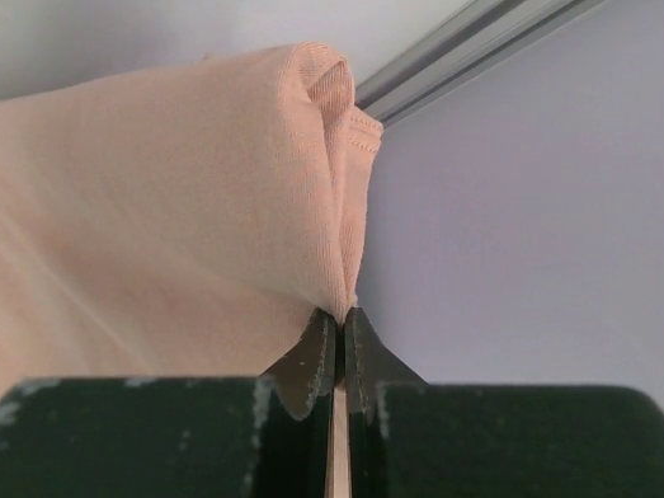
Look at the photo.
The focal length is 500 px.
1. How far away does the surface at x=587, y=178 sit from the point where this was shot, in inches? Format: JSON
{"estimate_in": 10}
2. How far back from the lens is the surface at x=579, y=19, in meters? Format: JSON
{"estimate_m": 0.25}
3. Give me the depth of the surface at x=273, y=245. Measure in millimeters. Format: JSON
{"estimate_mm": 154}
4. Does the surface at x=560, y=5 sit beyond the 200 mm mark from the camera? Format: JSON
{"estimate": true}
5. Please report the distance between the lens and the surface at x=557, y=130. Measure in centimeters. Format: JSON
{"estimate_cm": 27}
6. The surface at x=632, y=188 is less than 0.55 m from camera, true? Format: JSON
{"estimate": true}
